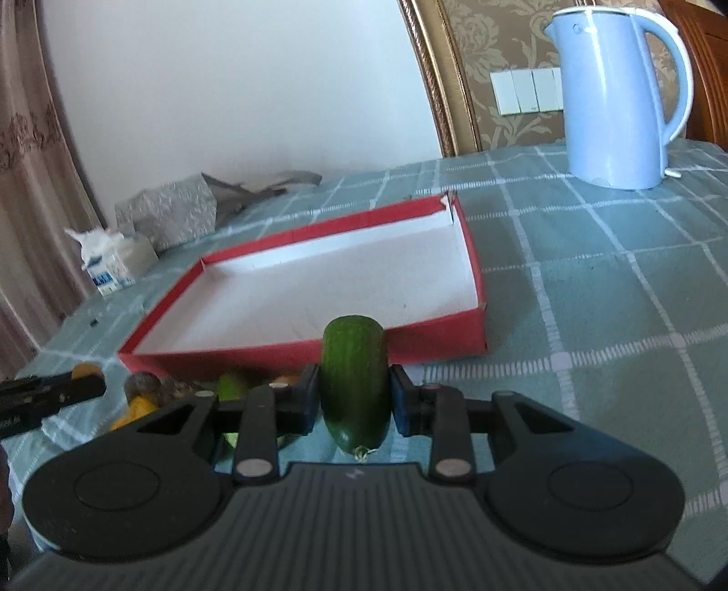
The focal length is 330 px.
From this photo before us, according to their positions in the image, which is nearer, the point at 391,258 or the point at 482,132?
the point at 391,258

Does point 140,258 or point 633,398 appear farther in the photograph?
point 140,258

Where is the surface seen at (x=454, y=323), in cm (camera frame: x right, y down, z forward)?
(5.7, 2.0, 18.7)

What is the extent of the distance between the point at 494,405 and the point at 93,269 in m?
0.73

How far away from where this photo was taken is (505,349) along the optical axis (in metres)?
0.19

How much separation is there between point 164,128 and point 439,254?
37.28 inches

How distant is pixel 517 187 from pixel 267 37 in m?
0.68

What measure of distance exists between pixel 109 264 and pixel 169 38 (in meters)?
0.68

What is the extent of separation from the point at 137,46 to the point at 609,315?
122.6 cm

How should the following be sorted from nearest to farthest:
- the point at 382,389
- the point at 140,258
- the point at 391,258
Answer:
the point at 382,389 < the point at 391,258 < the point at 140,258

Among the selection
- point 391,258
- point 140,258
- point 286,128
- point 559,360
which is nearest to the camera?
point 559,360

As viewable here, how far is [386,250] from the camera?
0.33m

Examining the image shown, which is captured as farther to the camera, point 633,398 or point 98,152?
point 98,152

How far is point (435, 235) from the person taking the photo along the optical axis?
1.072 ft

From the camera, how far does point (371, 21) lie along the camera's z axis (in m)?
0.58

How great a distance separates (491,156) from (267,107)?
1.815ft

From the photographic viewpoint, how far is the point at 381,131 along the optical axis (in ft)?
2.40

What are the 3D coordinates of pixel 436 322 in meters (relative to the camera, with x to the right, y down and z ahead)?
(0.047, 0.019, 0.188)

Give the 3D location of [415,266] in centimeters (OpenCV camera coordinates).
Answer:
(5.4, -1.9, 29.3)

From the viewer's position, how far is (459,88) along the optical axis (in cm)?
55.0

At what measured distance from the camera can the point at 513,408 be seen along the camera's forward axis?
0.251 feet

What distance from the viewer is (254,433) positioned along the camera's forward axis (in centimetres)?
6.9

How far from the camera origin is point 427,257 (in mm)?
299
